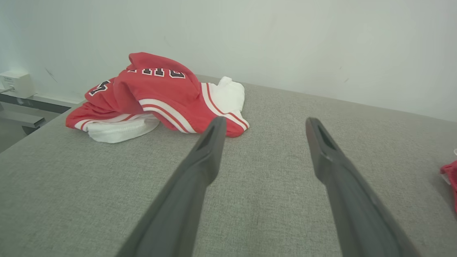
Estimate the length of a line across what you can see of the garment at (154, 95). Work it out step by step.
True size ≈ 24.1 cm
Opposite edges: (86, 99), (244, 92)
Size in the image = √((244 - 86)² + (99 - 92)²) = 158 px
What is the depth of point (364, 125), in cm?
37.1
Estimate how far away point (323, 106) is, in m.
0.420
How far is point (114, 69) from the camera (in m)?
0.675
